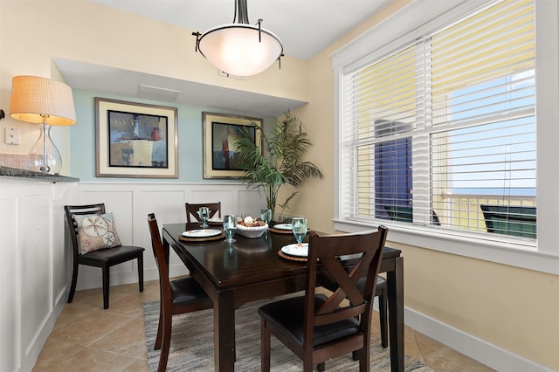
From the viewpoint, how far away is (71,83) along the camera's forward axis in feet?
9.59

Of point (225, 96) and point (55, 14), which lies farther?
point (225, 96)

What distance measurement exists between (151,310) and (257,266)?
182cm

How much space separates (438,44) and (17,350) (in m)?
3.31

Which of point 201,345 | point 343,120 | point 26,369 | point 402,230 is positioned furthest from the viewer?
point 343,120

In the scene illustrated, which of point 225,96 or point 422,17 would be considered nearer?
point 422,17

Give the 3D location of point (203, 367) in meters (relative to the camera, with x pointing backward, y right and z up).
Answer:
(-1.78, -0.48, -1.13)

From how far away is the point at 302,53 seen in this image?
3.45 meters

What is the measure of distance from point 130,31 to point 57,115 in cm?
109

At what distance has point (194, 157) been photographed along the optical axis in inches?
146

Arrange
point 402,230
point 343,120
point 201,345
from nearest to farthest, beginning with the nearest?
point 201,345 < point 402,230 < point 343,120

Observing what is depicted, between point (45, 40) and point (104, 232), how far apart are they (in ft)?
5.70

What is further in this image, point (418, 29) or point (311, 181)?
point (311, 181)

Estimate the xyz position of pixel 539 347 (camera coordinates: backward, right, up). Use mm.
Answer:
(-1617, 1473, -914)

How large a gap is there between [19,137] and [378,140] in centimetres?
301

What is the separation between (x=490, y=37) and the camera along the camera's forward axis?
75.6 inches

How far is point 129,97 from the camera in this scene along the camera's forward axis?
333cm

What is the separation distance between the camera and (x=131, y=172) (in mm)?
3357

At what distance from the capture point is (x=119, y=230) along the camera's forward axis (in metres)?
3.27

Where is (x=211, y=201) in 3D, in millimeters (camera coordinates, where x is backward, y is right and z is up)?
(-3805, -903, -204)

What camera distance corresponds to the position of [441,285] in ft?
7.01

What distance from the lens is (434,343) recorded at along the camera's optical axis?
2098mm

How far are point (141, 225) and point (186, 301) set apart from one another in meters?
2.04
